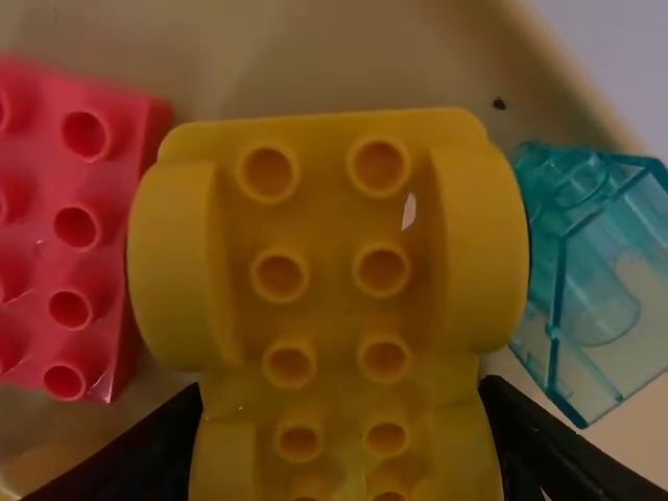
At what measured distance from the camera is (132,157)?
70 millimetres

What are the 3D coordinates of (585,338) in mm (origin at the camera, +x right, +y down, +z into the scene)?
(44, 15, 73)

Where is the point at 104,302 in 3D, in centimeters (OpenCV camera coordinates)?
(-4.5, 0.9, 7.7)

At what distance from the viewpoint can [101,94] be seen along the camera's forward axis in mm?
68

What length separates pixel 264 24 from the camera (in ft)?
0.248

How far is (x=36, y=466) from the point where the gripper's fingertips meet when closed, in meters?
0.084

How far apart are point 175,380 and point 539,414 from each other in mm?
79

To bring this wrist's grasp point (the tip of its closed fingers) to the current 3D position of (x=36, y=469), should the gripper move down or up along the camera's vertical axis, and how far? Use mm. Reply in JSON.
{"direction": "down", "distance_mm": 22}

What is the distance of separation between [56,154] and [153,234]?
30 mm

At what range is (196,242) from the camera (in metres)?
0.057

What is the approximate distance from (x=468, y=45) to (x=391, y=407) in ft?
0.225

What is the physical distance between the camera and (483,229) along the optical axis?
0.189 feet

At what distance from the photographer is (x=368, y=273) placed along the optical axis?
63 mm

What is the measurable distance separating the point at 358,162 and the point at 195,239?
0.084 ft

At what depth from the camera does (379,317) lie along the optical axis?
67mm

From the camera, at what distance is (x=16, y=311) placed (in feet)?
0.258

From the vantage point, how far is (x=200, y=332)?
2.37 inches

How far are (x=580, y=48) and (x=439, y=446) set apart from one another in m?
0.079

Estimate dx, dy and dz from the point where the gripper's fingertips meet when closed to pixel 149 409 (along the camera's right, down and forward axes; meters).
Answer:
(-0.048, 0.004, 0.005)

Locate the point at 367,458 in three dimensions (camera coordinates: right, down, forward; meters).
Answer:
(0.005, 0.038, 0.075)

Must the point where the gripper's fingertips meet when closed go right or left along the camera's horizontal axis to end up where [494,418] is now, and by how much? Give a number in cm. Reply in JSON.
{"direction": "right", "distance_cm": 3.1}

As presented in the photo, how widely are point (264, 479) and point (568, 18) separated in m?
0.104
